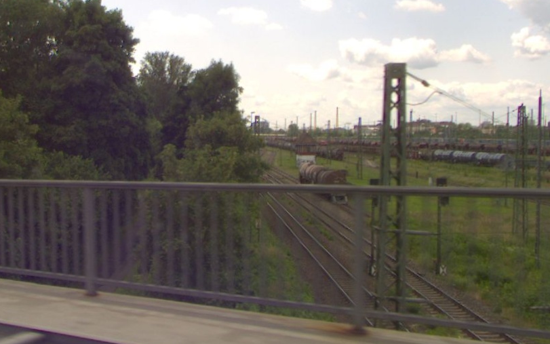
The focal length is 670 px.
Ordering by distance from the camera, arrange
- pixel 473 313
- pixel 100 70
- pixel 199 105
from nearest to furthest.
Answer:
pixel 473 313
pixel 100 70
pixel 199 105

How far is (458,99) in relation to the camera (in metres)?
15.3

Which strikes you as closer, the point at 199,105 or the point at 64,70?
the point at 64,70

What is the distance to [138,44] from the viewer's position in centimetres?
5781

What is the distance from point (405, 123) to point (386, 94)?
2.49ft

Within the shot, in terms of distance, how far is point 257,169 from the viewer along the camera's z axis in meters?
40.3

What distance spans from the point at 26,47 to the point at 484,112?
4866 centimetres

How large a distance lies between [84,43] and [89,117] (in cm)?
574

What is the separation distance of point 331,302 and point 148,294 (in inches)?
788

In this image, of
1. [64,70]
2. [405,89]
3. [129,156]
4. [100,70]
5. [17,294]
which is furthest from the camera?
[129,156]

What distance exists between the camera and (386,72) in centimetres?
1518

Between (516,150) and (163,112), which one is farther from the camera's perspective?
(163,112)

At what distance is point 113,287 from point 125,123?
44.4 feet

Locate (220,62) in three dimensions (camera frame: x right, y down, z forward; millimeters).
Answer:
(-5817, -10948, 69627)

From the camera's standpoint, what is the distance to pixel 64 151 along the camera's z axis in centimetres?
5000

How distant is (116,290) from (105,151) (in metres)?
12.8

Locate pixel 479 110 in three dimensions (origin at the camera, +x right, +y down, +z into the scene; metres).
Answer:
(4.19, -1.26, 15.26)

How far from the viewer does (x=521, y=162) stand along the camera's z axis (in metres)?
59.5

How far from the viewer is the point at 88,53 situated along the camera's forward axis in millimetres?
51280

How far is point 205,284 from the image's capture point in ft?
72.1

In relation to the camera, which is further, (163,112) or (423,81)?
(163,112)

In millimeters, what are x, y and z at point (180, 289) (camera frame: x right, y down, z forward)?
(-2888, 3435, 20147)

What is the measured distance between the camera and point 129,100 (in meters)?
51.6
